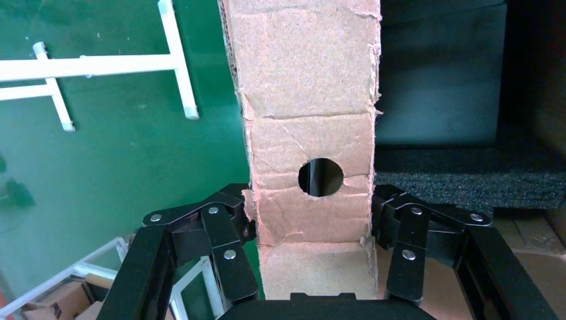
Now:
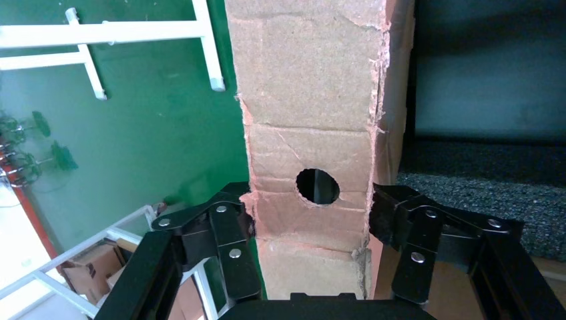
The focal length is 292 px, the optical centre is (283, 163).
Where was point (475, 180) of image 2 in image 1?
[417, 174]
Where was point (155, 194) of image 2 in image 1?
[123, 227]
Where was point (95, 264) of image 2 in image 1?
[60, 303]
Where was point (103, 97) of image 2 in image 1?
[72, 129]
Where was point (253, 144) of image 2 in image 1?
[256, 140]
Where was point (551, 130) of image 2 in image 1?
[469, 136]
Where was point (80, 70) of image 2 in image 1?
[47, 102]
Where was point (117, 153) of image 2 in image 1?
[83, 186]
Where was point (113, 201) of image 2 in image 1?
[77, 237]
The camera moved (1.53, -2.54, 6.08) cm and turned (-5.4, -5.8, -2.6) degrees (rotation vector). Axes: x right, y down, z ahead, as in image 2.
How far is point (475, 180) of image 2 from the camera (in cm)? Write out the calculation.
In image 1: (417, 174)
Lens distortion: small
With the camera's turn undone = (417, 174) rotated by (5.4, 5.8, 2.6) degrees = (455, 153)
Shift in y = 153 − 180 = -27 px
Pixels from centre = 153 − 163 = -10 px
Depth = (focal length × move down − pixels from centre × move ahead) ÷ shift = (292 × (-2.54) − (-10) × 6.08) ÷ (-27) = (-741.68 − (-60.8)) ÷ (-27) = -680.88 ÷ (-27) = 25.2 cm
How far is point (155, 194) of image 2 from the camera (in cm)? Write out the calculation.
In image 1: (123, 227)
Lens distortion: small
With the camera's turn undone = (123, 227) rotated by (5.4, 5.8, 2.6) degrees = (160, 190)
Shift in x = 160 − 155 = 5 px, too small to triangulate
Depth ≈ 217.2 cm
